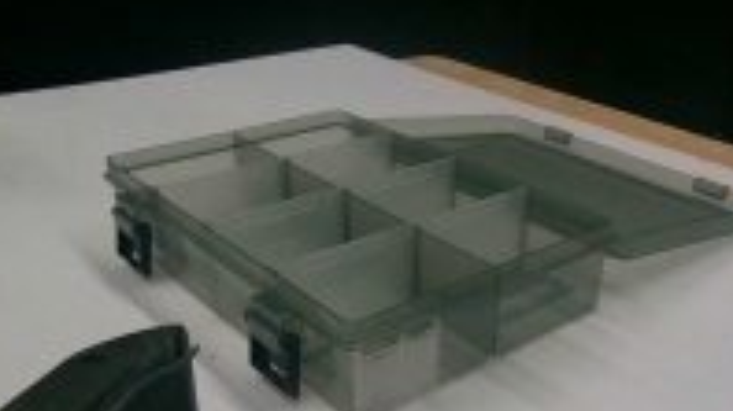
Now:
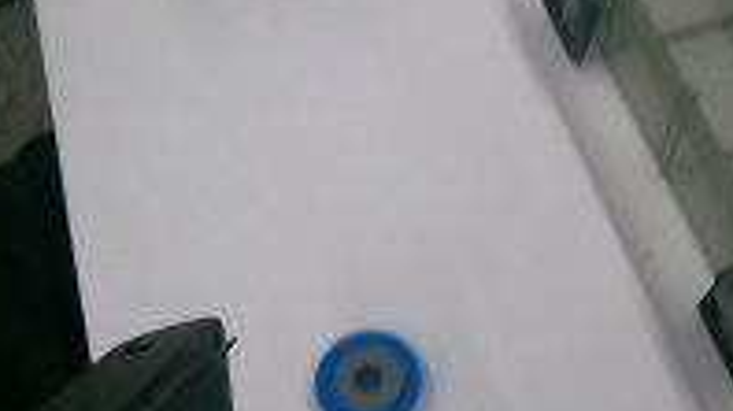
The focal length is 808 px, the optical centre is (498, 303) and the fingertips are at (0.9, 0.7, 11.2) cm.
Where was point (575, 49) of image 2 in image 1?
[146, 270]
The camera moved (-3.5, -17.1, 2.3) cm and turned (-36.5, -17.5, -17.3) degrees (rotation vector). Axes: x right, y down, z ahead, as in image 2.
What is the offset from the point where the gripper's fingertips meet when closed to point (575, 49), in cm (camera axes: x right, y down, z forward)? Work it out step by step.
Match in image 1: (146, 270)
Lens distortion: small
With the camera's turn undone = (146, 270) rotated by (36.5, 17.5, 17.3) degrees = (476, -411)
Disparity in y = -411 − 49 = -460 px
Pixels from centre = -411 − 303 = -714 px
Depth = (focal length × move down − pixels from centre × move ahead) / disparity = (808 × (-17.1) − (-714) × 2.3) / (-460) = (-13816.8 − (-1642.2)) / (-460) = -12174.6 / (-460) = 26.5 cm
Right of the camera = (x − centre x) × depth / focal length = (575 − 498) × 26.5 / 808 = 2.5 cm
Down from the camera = (y − centre y) × depth / focal length = (49 − 303) × 26.5 / 808 = -8.3 cm
From the fingertips = (right, down, depth) − fingertips = (2.5, -8.3, 26.5) − (0.9, 0.7, 11.2) = (1.6, -9.0, 15.3) cm
Is that point where the fingertips would close? no
